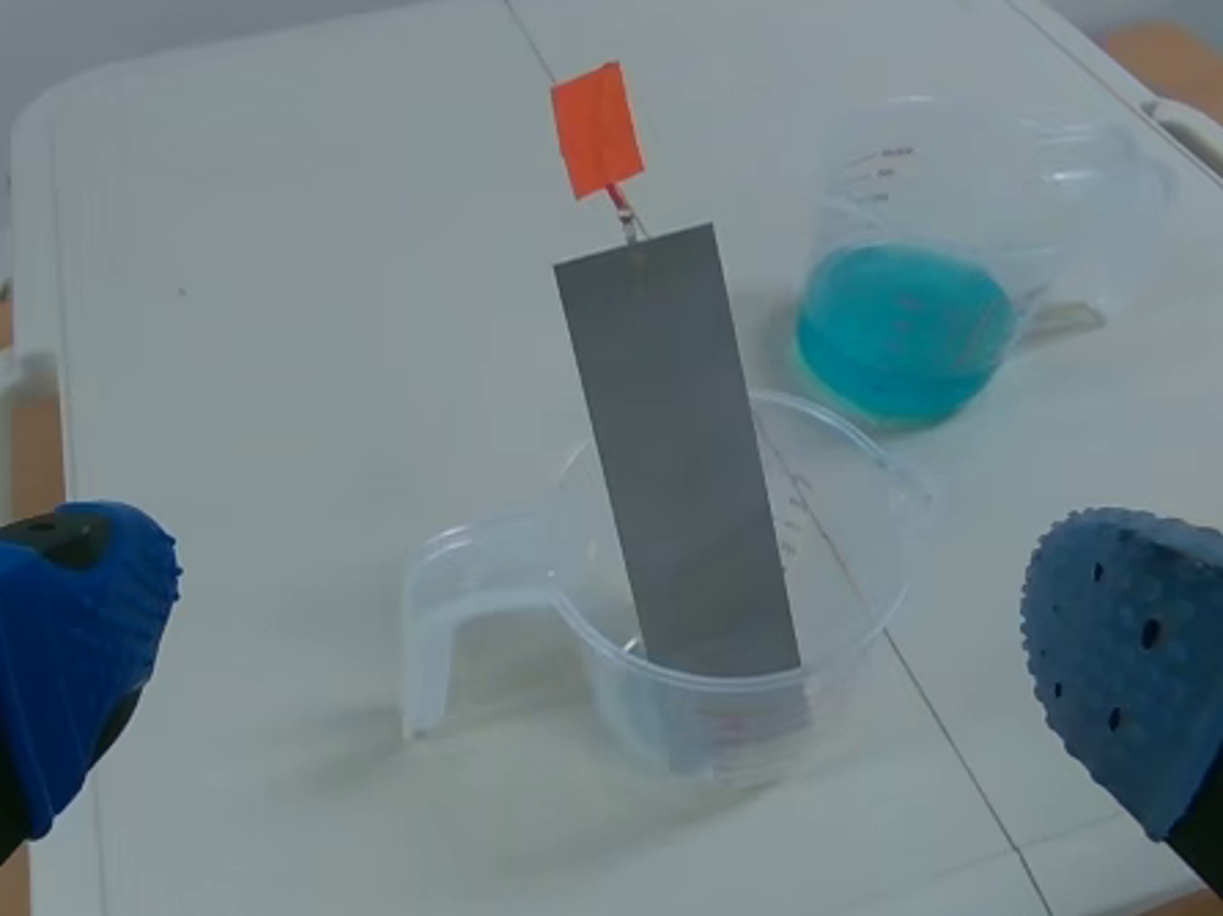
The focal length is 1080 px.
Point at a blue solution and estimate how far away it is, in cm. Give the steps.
Location: (906, 324)
Edge pixels: (801, 305), (999, 361)
Size in pixels = sqrt((999 - 801)^2 + (361 - 305)^2) = 206 px
Real size: about 7.2 cm
Distance from the camera = focal length * real size / size in pixels = 1080 * 7.2 / 206 = 37.7 cm
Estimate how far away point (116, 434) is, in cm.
41.6
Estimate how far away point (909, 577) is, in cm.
35.9
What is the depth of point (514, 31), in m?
0.578
